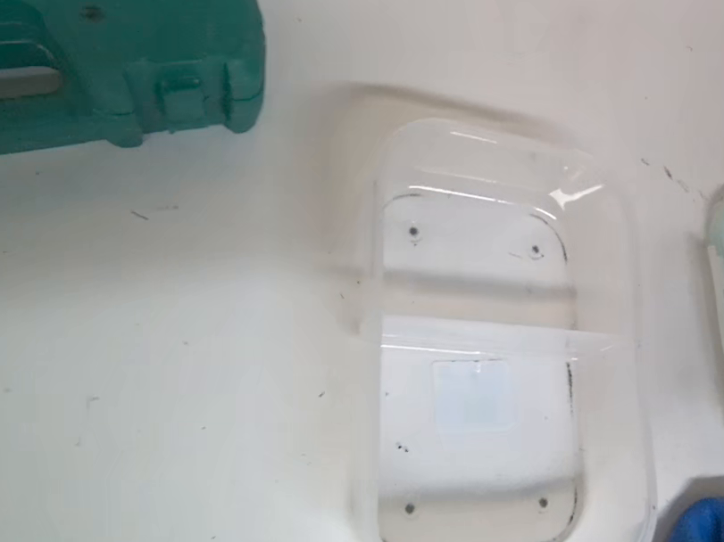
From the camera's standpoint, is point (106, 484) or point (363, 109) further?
point (363, 109)

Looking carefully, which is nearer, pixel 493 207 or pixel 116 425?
pixel 116 425

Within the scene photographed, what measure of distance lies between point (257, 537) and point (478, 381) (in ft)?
0.41

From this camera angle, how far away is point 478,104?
0.35 m

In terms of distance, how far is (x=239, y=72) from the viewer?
0.885 feet

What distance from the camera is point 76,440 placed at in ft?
0.87

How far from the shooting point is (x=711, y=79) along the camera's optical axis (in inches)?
16.06

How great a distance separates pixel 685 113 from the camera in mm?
393

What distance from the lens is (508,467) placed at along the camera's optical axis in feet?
0.97

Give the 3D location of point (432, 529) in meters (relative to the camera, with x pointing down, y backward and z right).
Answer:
(0.118, -0.281, 0.035)

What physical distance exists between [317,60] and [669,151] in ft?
0.77

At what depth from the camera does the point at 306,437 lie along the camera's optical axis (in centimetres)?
28.2

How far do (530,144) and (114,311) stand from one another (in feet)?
0.77

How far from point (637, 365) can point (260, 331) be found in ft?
0.70

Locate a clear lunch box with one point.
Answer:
(499, 371)

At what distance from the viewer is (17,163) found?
29.2cm

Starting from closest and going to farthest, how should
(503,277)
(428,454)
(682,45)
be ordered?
(428,454)
(503,277)
(682,45)

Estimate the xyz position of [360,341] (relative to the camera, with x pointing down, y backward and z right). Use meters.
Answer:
(0.034, -0.299, 0.002)
